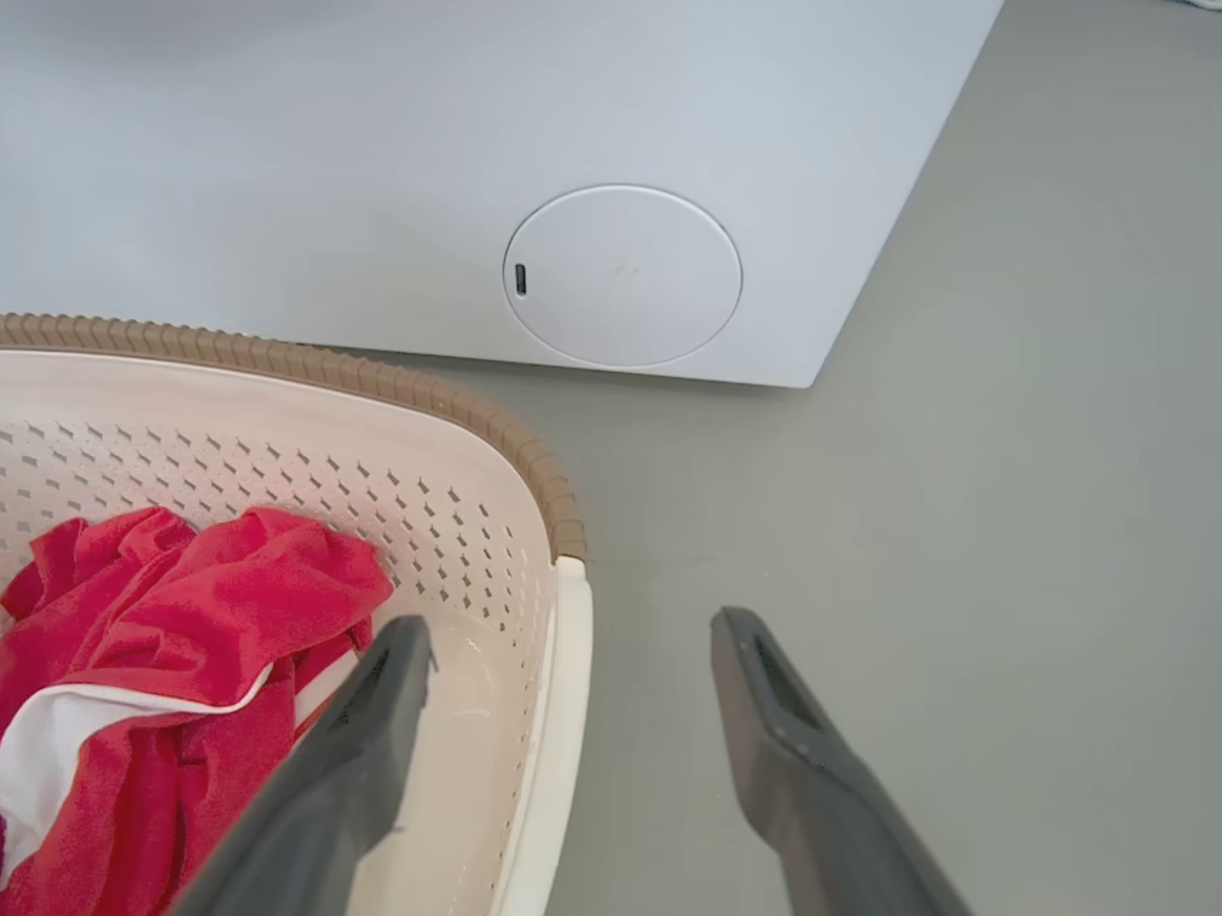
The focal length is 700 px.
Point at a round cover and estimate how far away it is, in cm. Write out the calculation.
Location: (623, 275)
Opposite edges: (504, 276), (742, 276)
Apparent size = 742 - 504 = 238 px
Physical size ≈ 10.0 cm
Distance from the camera = focal length × physical size / apparent size = 700 × 10.0 / 238 = 29.4 cm
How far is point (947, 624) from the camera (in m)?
0.347
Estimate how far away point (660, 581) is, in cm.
35.1
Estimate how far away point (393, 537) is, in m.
0.263
